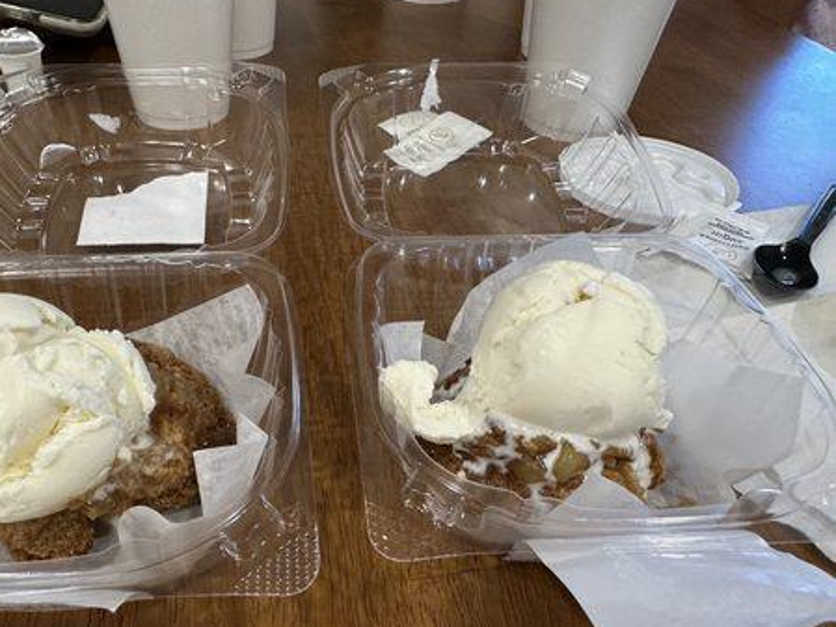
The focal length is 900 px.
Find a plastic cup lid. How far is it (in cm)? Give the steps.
Position in the image: (628, 188)
Opposite edges: (561, 170), (738, 188)
Apparent size = √((738 - 561)² + (188 - 170)²) = 178 px
True size ≈ 8.1 cm
Distance = focal length · true size / apparent size = 900 · 8.1 / 178 = 41.0 cm
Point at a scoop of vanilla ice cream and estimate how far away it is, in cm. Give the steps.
Position in the image: (552, 361)
Opposite edges: (384, 402), (663, 328)
Apparent size = √((663 - 384)² + (402 - 328)²) = 289 px
True size ≈ 8.9 cm
Distance = focal length · true size / apparent size = 900 · 8.9 / 289 = 27.7 cm
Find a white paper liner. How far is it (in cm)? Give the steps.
Position in the image: (689, 387)
Opposite edges: (388, 324), (794, 443)
Apparent size = √((794 - 388)² + (443 - 324)²) = 423 px
True size ≈ 13.9 cm
Distance = focal length · true size / apparent size = 900 · 13.9 / 423 = 29.6 cm
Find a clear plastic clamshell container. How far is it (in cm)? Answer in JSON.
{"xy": [114, 155], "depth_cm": 42.0}
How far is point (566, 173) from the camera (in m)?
0.41
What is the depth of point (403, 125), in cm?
42.9
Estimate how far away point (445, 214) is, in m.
0.40
